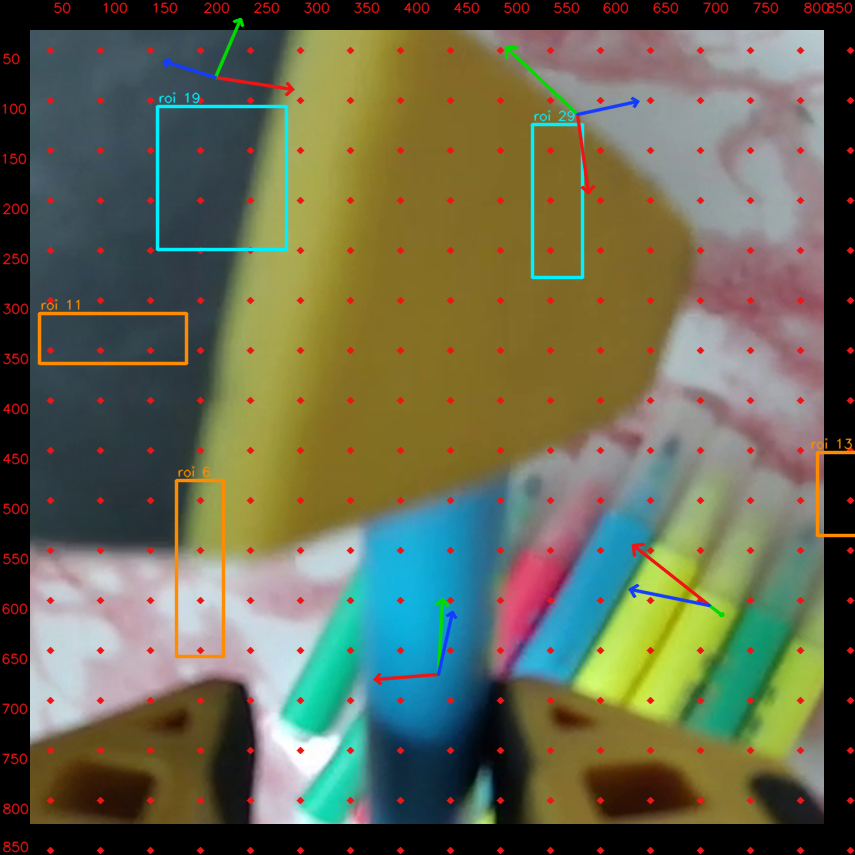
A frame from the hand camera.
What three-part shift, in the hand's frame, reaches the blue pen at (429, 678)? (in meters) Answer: right by 0.003 / up by 0.019 / back by 0.006
